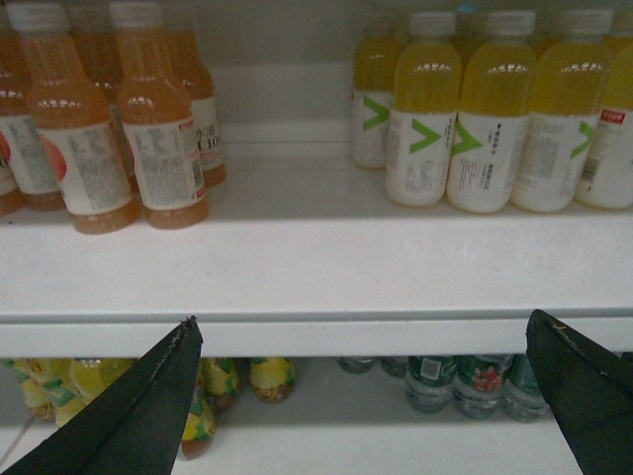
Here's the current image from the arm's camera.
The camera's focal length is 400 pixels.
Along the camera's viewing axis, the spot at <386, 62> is 17.8 inches out.
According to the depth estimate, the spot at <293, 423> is 21.0 inches from the camera.
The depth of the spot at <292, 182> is 19.7 inches.
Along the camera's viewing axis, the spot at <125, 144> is 15.0 inches out.
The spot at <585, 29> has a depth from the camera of 13.3 inches.
